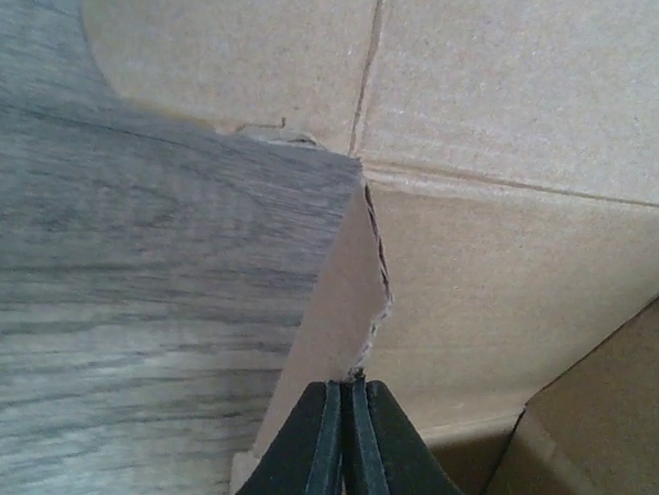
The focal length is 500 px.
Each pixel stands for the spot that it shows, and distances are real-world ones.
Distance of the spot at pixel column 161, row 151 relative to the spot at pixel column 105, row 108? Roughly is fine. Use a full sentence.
The segment joining the spot at pixel column 105, row 108 and the spot at pixel column 161, row 151 has a length of 24 millimetres.
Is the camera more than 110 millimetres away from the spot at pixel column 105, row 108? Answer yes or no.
yes
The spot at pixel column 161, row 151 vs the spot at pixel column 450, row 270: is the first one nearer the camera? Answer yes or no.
no
